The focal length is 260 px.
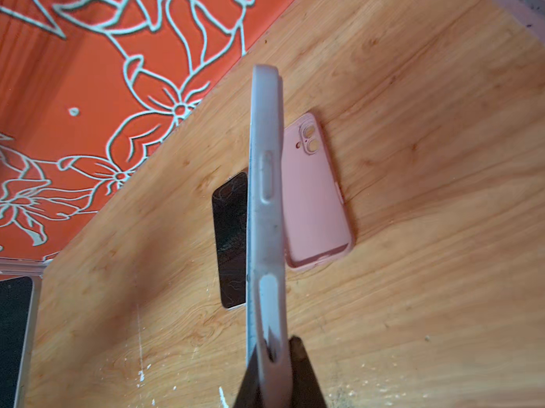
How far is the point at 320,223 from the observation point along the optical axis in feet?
0.826

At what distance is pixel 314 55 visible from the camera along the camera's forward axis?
1.035 ft

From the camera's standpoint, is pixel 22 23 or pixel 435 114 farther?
pixel 22 23

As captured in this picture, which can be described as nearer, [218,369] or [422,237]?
[422,237]

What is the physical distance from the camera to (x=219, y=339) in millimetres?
308

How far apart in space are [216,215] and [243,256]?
2.90 inches

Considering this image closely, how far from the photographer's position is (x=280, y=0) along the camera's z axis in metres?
0.390

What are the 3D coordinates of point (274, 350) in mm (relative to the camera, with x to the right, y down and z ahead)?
(1, 37, 72)

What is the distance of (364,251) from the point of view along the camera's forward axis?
0.224 m

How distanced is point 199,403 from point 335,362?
183mm

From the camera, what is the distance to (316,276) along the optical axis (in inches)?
9.75

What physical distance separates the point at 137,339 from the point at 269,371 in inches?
17.04

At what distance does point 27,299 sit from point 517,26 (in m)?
0.457

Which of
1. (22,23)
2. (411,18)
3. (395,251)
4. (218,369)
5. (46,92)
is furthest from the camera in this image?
(46,92)

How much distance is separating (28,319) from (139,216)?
0.922 ft

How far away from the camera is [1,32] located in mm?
353

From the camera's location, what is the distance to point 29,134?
48.3 centimetres

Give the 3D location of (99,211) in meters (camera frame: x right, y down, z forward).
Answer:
(-0.414, 0.017, 0.643)

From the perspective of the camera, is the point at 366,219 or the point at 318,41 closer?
the point at 366,219

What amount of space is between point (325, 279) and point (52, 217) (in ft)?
2.465

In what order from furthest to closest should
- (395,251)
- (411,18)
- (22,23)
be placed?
(22,23)
(411,18)
(395,251)

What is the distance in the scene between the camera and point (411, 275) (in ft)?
0.650

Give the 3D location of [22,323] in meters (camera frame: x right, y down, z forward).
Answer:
(-0.220, 0.099, 0.238)
